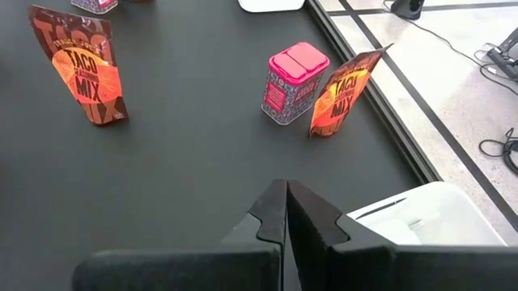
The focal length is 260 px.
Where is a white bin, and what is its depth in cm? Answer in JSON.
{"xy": [435, 217], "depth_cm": 25.5}
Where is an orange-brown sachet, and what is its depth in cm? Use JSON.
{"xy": [342, 90], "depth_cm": 29.6}
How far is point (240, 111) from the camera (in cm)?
35.4
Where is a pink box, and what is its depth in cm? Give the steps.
Pixel: (297, 65)
Edge pixels: (275, 120), (306, 42)
Size in the image = √((306 - 275)² + (120 - 42)²) = 84 px
Real size ≈ 10.2 cm
Depth = focal length × real size / size in the image = 260 × 10.2 / 84 = 31.6 cm
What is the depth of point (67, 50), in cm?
26.1
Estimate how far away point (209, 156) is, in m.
0.313
